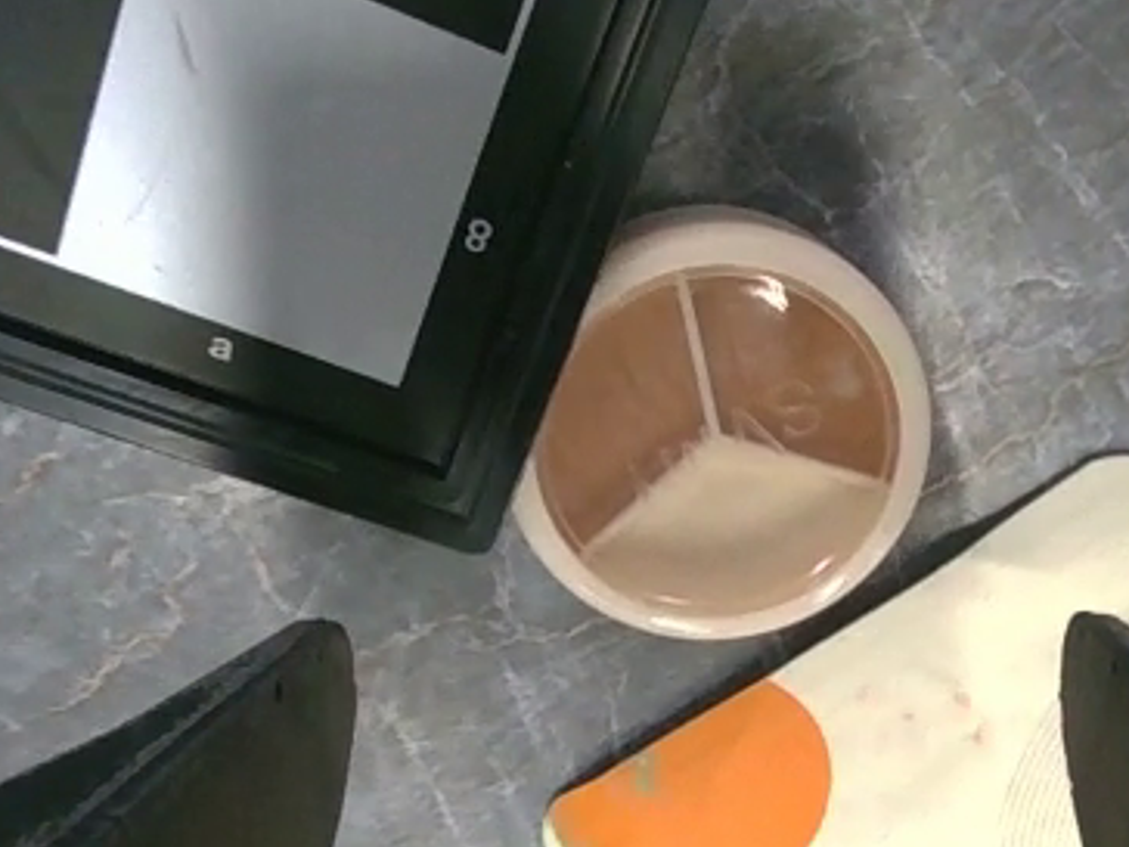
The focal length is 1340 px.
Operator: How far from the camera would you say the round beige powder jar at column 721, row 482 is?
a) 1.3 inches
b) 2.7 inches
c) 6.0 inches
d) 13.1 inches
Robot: c
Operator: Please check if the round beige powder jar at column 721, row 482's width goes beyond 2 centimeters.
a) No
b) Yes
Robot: b
